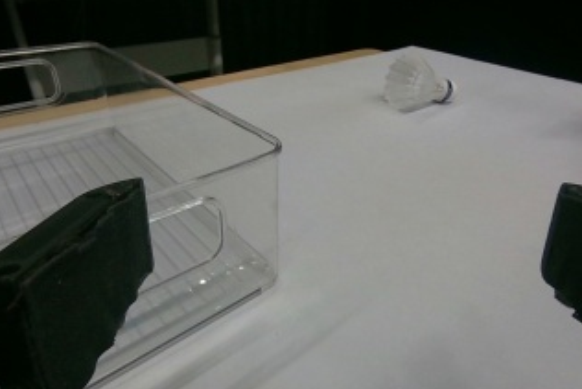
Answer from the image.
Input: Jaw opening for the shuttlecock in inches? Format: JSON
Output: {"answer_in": 2.4}
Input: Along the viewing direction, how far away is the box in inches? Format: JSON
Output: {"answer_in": 13.8}
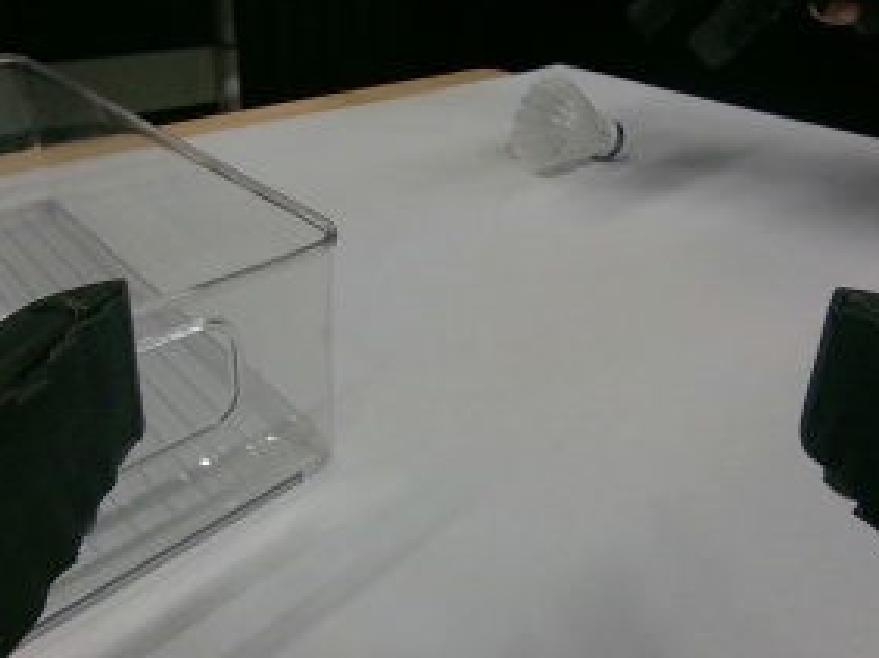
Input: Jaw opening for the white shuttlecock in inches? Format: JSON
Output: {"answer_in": 2.8}
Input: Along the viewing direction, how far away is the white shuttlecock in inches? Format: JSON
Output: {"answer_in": 17.5}
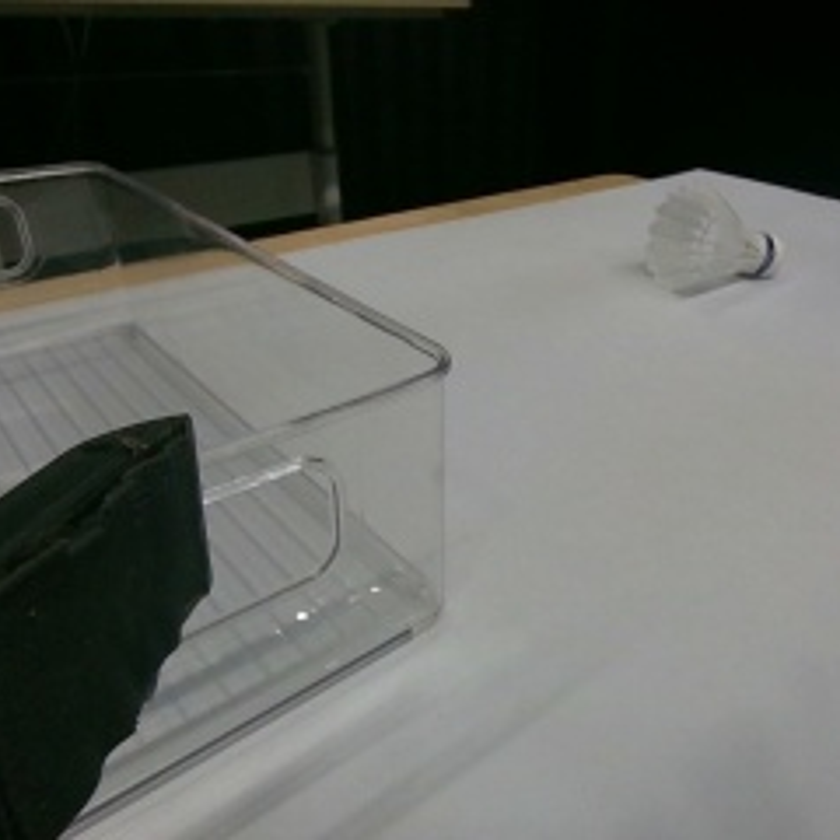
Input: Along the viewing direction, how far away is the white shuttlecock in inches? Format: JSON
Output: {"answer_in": 17.0}
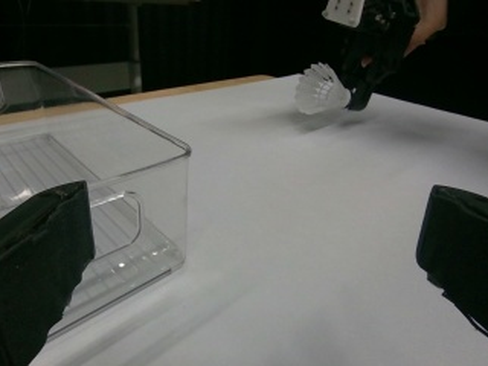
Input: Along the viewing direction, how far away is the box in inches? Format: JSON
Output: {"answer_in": 13.8}
